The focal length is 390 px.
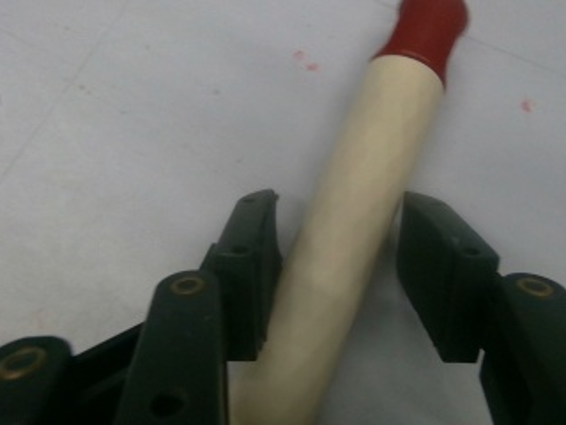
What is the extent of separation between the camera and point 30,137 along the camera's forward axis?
4.70 inches

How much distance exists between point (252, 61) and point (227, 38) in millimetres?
12

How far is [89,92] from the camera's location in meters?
0.123

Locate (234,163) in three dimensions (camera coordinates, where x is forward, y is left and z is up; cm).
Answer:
(11.6, 1.4, 1.4)

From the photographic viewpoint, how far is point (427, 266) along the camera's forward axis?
0.079 meters

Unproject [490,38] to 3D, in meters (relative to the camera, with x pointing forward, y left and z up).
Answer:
(0.124, -0.070, 0.059)

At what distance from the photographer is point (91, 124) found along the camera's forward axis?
120 mm

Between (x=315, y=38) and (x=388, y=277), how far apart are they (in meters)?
0.080

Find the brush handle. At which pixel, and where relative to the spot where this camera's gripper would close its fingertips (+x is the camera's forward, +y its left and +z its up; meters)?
(358, 204), offset (-0.022, -0.002, 0.010)

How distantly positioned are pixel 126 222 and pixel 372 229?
0.069m

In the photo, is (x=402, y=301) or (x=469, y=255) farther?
(x=402, y=301)

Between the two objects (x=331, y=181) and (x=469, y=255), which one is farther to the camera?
(x=331, y=181)

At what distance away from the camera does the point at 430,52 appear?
0.106 metres

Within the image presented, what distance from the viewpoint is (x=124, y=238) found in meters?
0.111

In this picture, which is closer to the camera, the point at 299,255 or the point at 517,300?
the point at 517,300

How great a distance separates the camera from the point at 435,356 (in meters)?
0.101

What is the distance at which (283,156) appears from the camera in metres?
0.116

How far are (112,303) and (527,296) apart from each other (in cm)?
9.8
